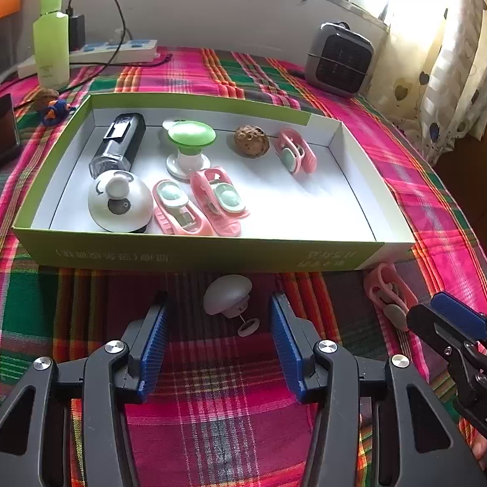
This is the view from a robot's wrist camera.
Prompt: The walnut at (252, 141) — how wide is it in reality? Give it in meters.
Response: approx. 0.028 meters

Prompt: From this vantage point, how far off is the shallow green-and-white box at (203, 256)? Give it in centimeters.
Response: approx. 12.2 centimeters

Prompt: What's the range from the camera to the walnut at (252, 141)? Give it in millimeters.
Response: approx. 188 millimeters

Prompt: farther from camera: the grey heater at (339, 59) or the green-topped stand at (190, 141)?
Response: the grey heater

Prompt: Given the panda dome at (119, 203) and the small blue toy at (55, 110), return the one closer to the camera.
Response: the panda dome

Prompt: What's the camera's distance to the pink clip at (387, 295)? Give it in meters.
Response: approx. 0.142 meters

